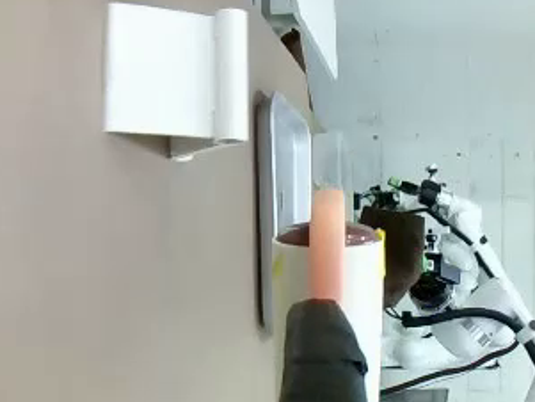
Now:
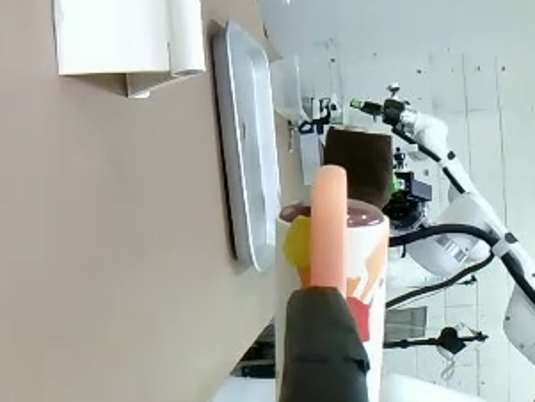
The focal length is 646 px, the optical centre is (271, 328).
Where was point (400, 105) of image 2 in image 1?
[437, 187]
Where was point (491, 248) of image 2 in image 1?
[515, 334]
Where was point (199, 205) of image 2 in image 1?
[231, 269]
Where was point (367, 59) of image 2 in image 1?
[409, 139]
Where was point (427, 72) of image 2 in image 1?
[467, 155]
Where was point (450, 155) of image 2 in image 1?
[482, 240]
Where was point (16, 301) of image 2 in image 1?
[46, 342]
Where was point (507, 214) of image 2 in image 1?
out of view
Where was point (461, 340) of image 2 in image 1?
out of view
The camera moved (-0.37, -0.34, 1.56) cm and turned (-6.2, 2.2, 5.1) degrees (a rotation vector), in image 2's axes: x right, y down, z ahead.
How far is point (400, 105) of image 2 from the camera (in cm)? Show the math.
Same point in image 1: (437, 187)
Lens distortion: too large to triangulate
Depth ≈ 225.1 cm
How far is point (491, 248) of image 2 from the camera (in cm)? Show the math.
Same point in image 1: (515, 334)
Lens distortion: too large to triangulate
Depth ≈ 121.3 cm
